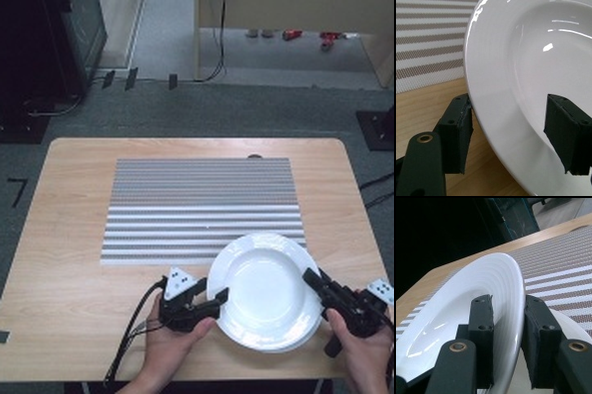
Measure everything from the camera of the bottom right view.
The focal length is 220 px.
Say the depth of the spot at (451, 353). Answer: approx. 6.7 cm
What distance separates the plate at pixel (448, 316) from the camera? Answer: approx. 21.1 cm
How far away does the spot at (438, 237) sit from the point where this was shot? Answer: approx. 149.1 cm
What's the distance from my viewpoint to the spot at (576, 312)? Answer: approx. 23.7 cm
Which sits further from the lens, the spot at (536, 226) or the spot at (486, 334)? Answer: the spot at (536, 226)
